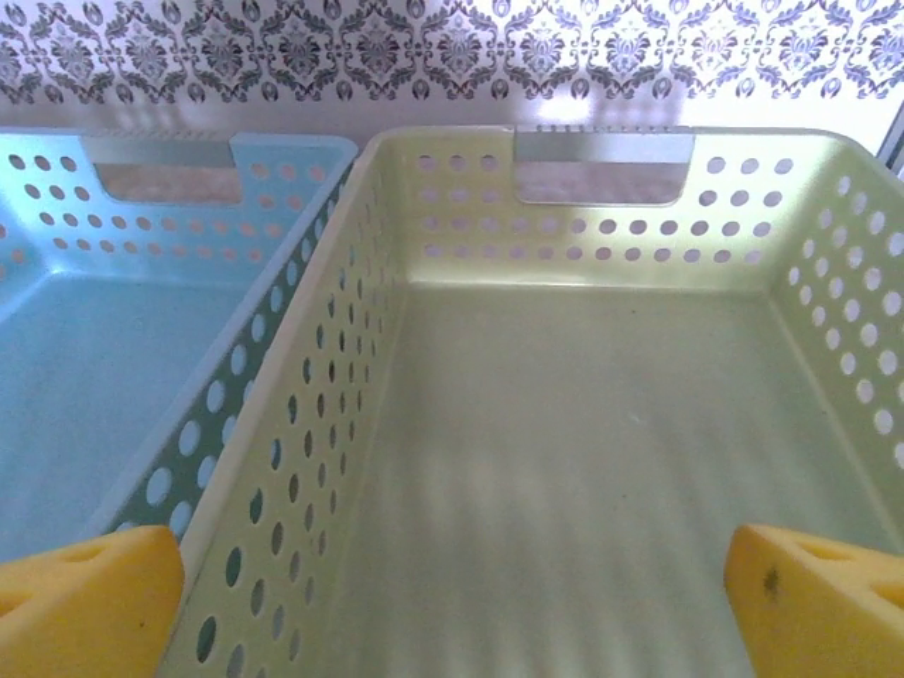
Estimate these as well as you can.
Q1. In order to align with the blue basket at <143, 310>, should the arm translate left or right? Tell me briefly.
A1. Left, as far as I can tell.

Q2. depth from camera for the blue basket at <143, 310>
Tell me briefly.
A2. The depth is 11.6 inches.

